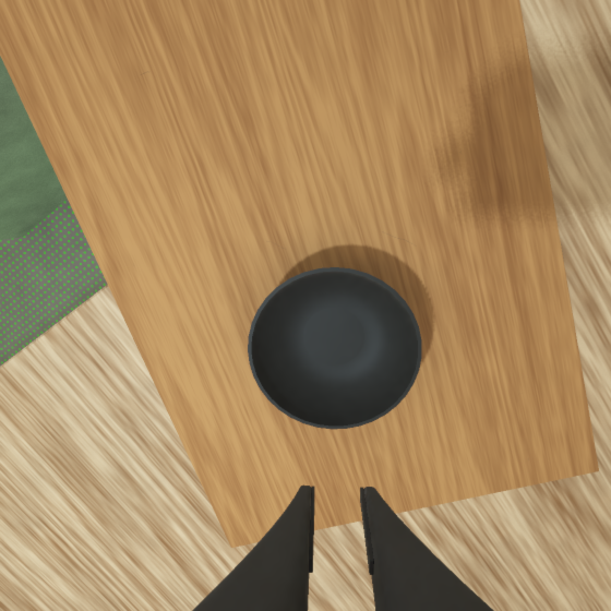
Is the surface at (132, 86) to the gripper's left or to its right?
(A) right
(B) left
B
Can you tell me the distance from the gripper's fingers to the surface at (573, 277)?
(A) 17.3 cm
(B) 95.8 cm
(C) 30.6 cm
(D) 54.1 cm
C
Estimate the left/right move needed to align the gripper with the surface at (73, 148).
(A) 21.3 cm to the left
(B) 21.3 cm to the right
A
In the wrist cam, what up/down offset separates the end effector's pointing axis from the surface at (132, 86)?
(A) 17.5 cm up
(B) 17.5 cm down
A
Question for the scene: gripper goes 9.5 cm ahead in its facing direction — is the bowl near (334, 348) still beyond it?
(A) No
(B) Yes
B
